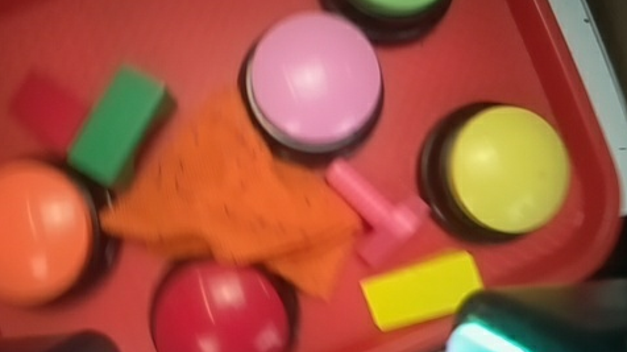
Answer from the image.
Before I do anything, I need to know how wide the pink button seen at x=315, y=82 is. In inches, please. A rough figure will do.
3 inches
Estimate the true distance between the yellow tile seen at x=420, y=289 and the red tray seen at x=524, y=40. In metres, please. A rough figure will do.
Straight line: 0.18 metres.
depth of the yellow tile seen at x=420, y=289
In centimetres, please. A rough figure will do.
Its depth is about 25 centimetres.
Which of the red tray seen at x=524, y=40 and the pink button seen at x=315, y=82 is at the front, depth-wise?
The pink button sits closer.
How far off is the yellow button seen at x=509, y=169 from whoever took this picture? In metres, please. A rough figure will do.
0.24 metres, roughly.
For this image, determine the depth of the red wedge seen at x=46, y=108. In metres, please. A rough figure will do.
About 0.25 metres from the camera.
